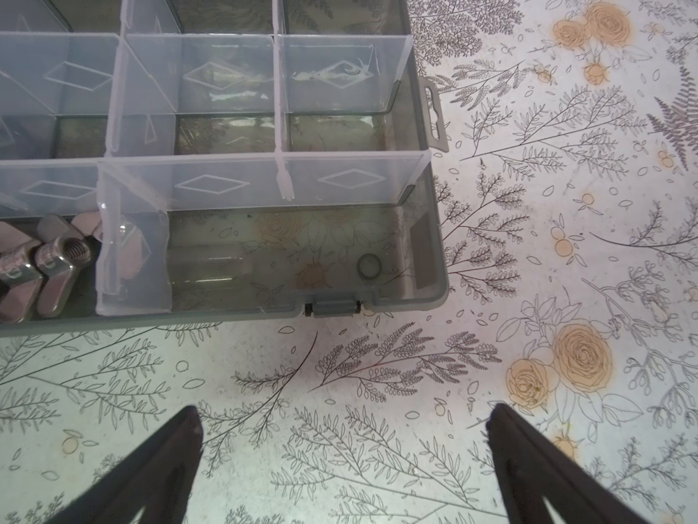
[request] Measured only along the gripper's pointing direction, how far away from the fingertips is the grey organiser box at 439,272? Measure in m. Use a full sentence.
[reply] In the gripper's forward direction, the gap from the tips to the grey organiser box at 439,272 measures 0.060 metres.
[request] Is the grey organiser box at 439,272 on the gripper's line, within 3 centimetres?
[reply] no
